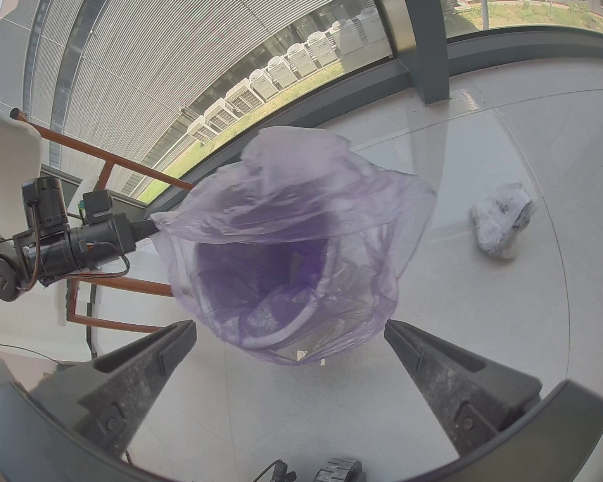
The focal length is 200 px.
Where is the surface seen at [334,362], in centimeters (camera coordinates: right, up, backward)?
(6.7, -24.2, -36.6)

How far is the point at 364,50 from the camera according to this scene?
0.364 m

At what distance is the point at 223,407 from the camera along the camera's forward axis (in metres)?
0.477

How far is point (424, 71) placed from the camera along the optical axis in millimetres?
274

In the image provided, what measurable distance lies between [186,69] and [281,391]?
84.7cm

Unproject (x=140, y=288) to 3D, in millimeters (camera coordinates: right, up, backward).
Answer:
(-332, -104, -341)

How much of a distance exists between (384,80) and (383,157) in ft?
0.660

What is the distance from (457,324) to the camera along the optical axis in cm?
27.4

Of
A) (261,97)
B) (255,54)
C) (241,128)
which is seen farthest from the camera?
(241,128)

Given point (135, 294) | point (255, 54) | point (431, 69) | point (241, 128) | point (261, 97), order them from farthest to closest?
point (135, 294) > point (241, 128) > point (261, 97) > point (255, 54) > point (431, 69)

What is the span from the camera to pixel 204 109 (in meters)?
0.510

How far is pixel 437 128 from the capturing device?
0.346 m

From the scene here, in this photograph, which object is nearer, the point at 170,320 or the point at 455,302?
the point at 455,302

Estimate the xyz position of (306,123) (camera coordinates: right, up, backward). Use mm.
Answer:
(18, 327, -505)

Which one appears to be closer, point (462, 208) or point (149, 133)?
point (462, 208)

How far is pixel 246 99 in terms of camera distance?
1.637 feet

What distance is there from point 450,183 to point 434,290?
19.9 cm

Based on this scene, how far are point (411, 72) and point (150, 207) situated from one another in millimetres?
1313

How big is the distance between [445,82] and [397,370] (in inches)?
22.54

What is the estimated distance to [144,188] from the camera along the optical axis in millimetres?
862

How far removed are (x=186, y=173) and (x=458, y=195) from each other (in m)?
0.957

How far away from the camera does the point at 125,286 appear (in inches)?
12.46

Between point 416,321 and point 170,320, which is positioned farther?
point 170,320
